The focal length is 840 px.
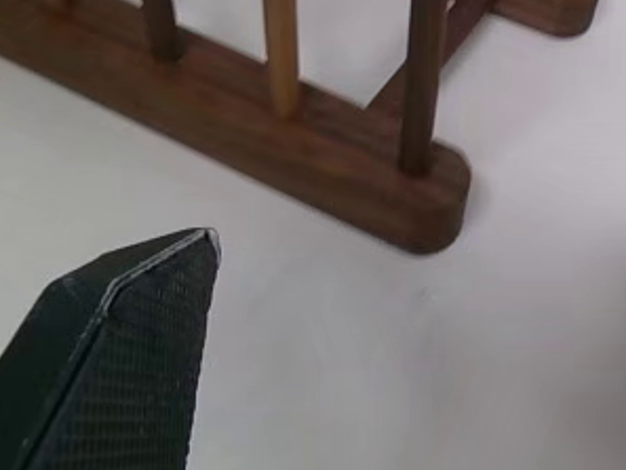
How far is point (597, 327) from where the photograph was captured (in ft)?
0.597

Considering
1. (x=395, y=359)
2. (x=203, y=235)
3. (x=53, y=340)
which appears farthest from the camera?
(x=395, y=359)

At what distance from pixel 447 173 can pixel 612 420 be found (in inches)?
2.60

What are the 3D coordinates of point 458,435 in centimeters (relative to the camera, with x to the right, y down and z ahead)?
(3.0, 4.1, 16.9)

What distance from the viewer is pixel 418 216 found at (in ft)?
0.622

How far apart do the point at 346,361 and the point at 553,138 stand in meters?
0.089

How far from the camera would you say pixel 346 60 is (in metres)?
0.247

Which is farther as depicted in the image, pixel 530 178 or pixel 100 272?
pixel 530 178

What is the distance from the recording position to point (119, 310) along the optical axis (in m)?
0.078

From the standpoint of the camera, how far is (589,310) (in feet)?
0.607

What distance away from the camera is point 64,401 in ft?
0.223

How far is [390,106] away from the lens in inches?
8.41

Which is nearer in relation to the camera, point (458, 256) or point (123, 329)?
point (123, 329)

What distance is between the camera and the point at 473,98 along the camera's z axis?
0.233 metres

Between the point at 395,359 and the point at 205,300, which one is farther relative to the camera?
the point at 395,359

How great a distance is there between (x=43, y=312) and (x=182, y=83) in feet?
0.480

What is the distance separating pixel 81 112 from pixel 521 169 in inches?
4.78

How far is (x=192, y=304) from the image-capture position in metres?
0.097

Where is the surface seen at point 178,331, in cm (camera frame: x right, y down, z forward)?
(-1.4, 1.0, 9.2)

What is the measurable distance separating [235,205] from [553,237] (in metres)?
0.080

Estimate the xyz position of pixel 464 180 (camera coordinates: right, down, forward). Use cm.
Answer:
(3.6, -1.3, 19.2)

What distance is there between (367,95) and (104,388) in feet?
0.573

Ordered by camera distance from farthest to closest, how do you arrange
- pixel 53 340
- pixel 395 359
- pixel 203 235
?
pixel 395 359 > pixel 203 235 > pixel 53 340
